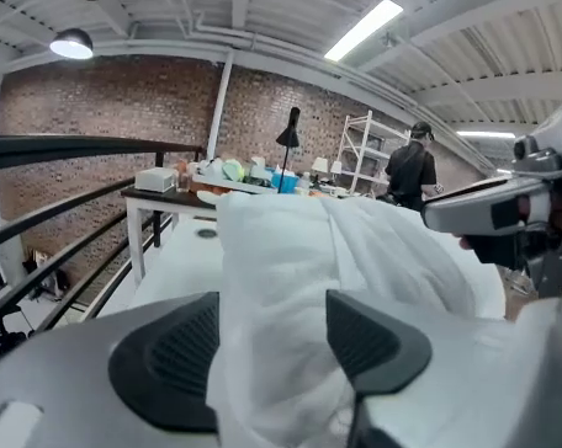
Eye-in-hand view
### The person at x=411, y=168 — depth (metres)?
1.37 m.

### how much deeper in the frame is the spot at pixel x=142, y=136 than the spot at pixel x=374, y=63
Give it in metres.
0.38 m.

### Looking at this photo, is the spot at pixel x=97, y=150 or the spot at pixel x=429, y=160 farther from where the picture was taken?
The spot at pixel x=429, y=160.

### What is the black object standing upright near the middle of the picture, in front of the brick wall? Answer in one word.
Lamp

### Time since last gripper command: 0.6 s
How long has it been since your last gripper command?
0.6 seconds.

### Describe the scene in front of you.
A white cloth is right in front of your gripper, above a white surface. Behind it is a cluttered table with assorted items, and someone dressed in black stands near a white shelving unit. The room has brick walls and a white ceiling with exposed pipes and lights.

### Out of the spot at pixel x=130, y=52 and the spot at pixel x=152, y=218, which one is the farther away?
The spot at pixel x=130, y=52.

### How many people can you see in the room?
Just one person.

